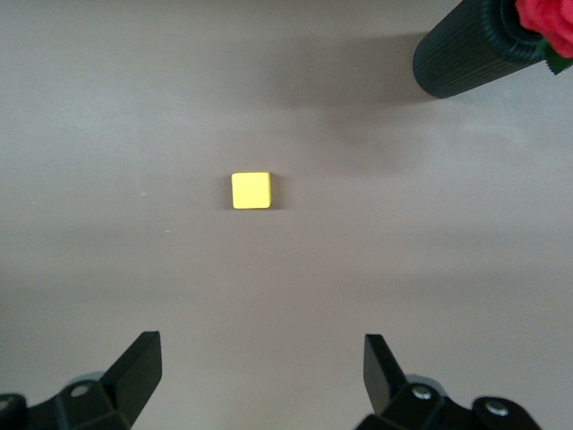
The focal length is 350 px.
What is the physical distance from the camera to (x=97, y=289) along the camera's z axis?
0.56 m

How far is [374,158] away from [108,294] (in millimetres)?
480

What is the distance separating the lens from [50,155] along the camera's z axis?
1.735ft

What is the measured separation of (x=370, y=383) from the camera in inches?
5.40

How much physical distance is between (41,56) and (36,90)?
50mm

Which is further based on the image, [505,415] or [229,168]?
[229,168]

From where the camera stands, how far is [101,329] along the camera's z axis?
57.7 centimetres

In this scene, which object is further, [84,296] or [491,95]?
[84,296]

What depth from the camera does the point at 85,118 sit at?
519mm

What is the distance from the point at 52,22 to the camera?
498 mm

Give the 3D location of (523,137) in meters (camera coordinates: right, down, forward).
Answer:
(0.353, -0.119, 0.517)

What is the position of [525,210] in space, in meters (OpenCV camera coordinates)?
(0.369, -0.010, 0.535)

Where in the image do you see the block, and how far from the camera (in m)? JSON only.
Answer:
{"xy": [251, 190], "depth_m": 0.482}

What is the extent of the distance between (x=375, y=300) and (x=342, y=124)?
0.28 m

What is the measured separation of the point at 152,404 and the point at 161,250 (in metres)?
0.28

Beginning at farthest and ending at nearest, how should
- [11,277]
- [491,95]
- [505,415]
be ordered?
[11,277] → [491,95] → [505,415]

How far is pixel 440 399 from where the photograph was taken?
10.2 centimetres

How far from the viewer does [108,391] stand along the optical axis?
4.43 inches
